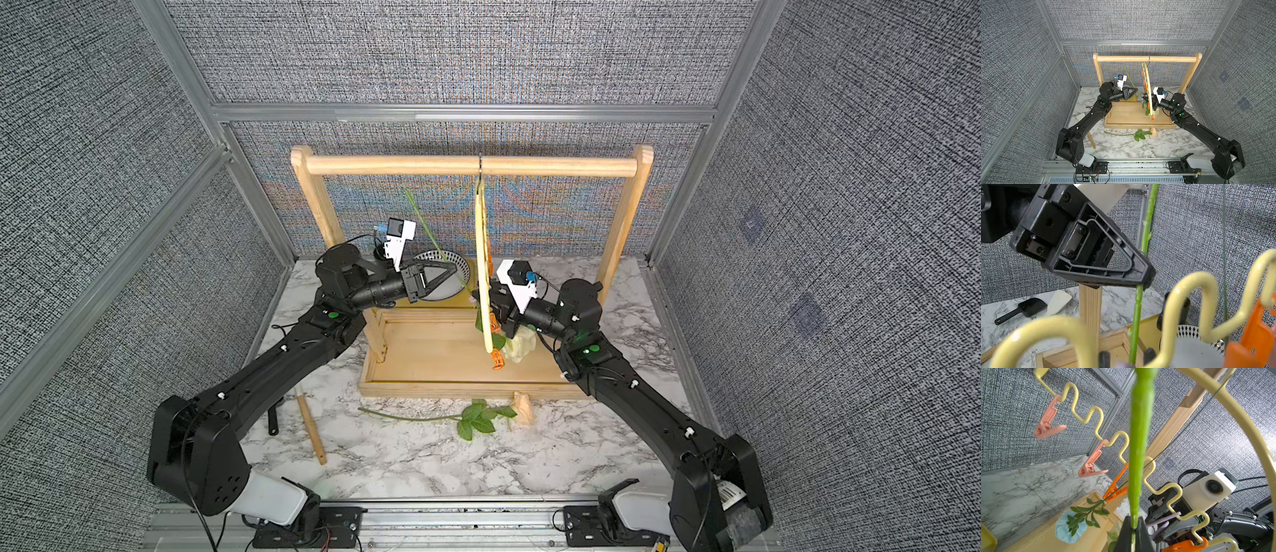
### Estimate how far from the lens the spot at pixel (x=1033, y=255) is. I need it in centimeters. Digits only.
15.8

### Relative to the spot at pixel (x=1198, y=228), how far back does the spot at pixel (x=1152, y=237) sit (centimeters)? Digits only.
23.5

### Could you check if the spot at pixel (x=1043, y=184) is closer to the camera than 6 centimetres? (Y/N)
N

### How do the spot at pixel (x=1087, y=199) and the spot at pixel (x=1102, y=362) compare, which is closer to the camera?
spot at pixel (x=1102, y=362)

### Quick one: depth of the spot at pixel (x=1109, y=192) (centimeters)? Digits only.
17.0

